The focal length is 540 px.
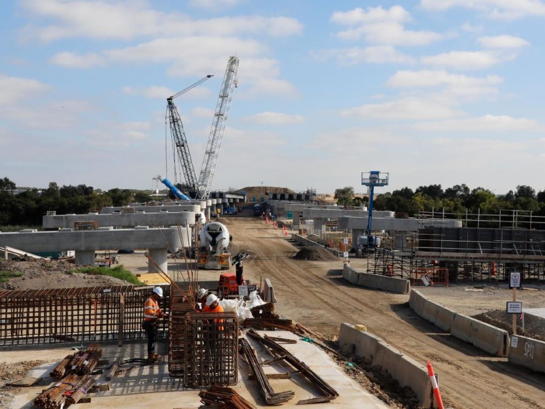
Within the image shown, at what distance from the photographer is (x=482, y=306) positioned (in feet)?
77.9

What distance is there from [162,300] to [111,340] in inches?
66.8

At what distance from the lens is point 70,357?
12.2 m

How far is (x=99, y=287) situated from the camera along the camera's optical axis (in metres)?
15.5

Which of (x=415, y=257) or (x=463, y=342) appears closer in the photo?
(x=463, y=342)

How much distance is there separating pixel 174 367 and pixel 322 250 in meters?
33.8

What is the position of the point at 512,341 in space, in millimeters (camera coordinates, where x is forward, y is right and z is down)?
(15023, 6684, 3805)

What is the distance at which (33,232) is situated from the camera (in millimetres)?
31266

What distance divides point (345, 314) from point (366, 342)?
802cm

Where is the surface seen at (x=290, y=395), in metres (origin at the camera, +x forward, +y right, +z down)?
(10.35, 0.34, 3.67)

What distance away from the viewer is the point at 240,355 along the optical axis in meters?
13.1

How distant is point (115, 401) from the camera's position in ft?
33.5

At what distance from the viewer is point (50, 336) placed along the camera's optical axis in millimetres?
14461

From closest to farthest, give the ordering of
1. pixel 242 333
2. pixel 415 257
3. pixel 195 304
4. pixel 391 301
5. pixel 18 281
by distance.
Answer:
1. pixel 195 304
2. pixel 242 333
3. pixel 18 281
4. pixel 391 301
5. pixel 415 257

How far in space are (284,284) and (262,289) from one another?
9.25 feet

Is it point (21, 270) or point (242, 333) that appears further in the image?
point (21, 270)

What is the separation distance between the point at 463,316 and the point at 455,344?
4.00ft

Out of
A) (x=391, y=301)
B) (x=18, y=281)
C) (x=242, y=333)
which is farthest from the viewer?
(x=391, y=301)

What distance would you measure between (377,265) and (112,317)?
72.4ft

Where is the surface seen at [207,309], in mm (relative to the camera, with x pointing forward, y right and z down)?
(12047, -1443, 2339)

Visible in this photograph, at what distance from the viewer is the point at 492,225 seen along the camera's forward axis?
66750 mm

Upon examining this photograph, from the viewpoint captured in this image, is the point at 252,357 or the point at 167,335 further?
the point at 167,335

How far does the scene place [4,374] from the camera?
1165 cm
